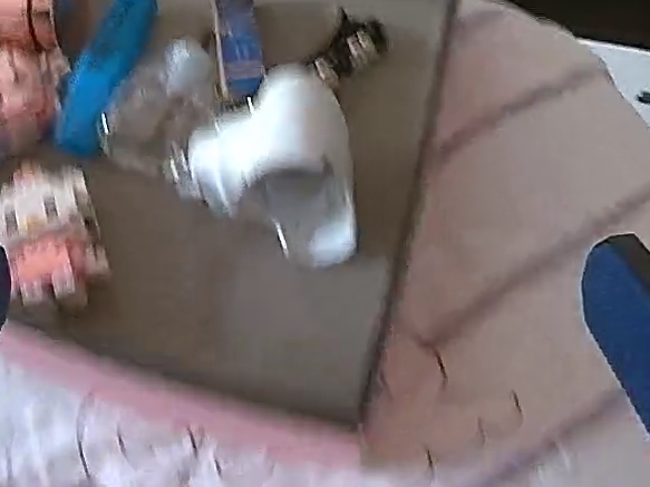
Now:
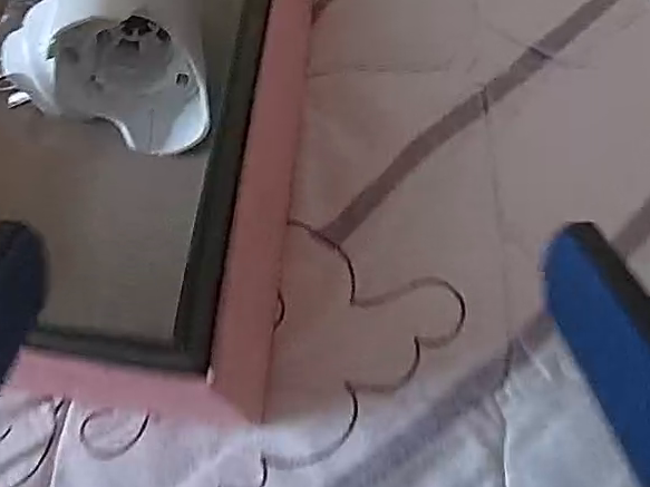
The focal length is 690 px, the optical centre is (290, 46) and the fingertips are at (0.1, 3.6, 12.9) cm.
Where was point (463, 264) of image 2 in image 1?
[522, 377]
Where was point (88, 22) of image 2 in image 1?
[292, 161]
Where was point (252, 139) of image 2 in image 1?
[409, 277]
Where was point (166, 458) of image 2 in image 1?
out of view
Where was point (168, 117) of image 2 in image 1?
[321, 235]
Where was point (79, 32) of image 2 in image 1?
[280, 166]
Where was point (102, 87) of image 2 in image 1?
[268, 198]
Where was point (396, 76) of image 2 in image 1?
[489, 226]
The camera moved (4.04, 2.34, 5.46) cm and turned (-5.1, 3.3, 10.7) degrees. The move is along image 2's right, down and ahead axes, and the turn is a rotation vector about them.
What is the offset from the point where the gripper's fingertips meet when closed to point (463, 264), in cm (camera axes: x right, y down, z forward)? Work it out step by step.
In image 1: (522, 377)
Lens distortion: too large to triangulate
Depth ≈ 16.2 cm
Right of the camera ≈ 4.3 cm
Down from the camera ≈ 5.4 cm
Offset = (right, down, depth) - fingertips = (4.3, 5.4, 16.2) - (0.1, 3.6, 12.9) = (4.2, 1.8, 3.3) cm
Between the fingers? no
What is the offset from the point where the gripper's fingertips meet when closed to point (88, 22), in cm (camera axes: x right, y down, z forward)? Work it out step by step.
In image 1: (292, 161)
Lens distortion: small
With the camera's turn undone = (292, 161) rotated by (5.1, -3.3, -10.7) degrees = (268, 100)
Parallax in x = 268 - 88 = 180 px
Pixels from centre = 268 - 290 = -22 px
Depth = (focal length * move right - pixels from centre * move ahead) / parallax = (690 * 4.04 - (-22) * 5.46) / 180 = (2787.6 - (-120.12)) / 180 = 2907.72 / 180 = 16.2 cm
Right of the camera ≈ -4.9 cm
Down from the camera ≈ -0.6 cm
Offset = (right, down, depth) - fingertips = (-4.9, -0.6, 16.2) - (0.1, 3.6, 12.9) = (-5.0, -4.2, 3.3) cm
Between the fingers? no
